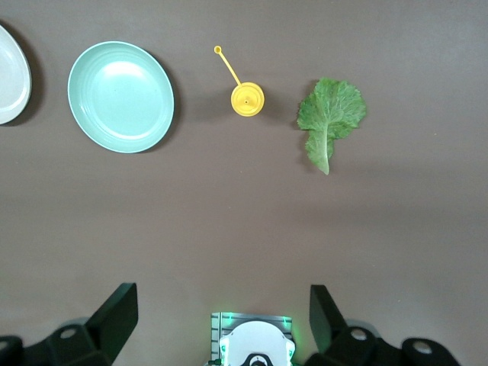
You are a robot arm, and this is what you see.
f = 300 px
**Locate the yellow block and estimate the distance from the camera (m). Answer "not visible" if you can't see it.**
not visible

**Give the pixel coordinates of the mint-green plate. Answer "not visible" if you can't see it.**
(120, 97)

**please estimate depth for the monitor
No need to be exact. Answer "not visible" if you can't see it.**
not visible

